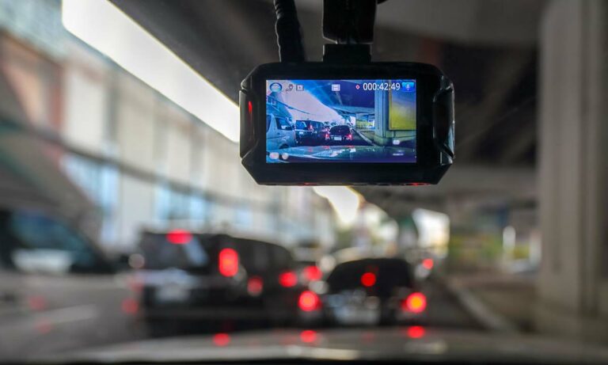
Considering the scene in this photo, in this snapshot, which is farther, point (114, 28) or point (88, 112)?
point (88, 112)

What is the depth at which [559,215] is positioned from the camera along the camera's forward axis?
1617 cm

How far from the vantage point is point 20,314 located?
32.0 ft

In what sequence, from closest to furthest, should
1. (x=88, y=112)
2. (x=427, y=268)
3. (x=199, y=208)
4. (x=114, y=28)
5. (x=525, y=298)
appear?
(x=114, y=28)
(x=427, y=268)
(x=525, y=298)
(x=88, y=112)
(x=199, y=208)

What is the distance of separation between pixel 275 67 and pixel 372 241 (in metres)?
11.3

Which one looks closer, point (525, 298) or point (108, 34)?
point (108, 34)

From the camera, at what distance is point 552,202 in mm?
16359

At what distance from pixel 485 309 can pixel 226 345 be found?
35.1 feet

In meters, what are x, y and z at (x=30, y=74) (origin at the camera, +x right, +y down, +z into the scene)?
(-8.45, -3.33, 24.42)

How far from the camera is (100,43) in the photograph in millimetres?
4352

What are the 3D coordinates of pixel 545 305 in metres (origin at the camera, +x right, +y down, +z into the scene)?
(4.80, 2.43, 15.68)

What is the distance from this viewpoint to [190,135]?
24844 millimetres

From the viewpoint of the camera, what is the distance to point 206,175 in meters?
27.7

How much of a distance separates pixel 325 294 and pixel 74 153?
18.5 m

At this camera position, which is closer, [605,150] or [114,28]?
[114,28]

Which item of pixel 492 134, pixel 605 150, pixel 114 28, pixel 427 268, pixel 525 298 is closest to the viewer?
pixel 114 28

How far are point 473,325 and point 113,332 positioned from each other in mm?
5839

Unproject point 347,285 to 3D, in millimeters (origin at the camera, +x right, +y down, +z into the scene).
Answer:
(573, 1341, 10305)

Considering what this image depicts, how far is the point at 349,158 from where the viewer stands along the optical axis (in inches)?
112

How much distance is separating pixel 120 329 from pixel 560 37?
8.59 meters

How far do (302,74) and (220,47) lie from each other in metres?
2.05

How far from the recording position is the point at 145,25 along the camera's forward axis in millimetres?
4414

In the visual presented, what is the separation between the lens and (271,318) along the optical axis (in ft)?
43.6
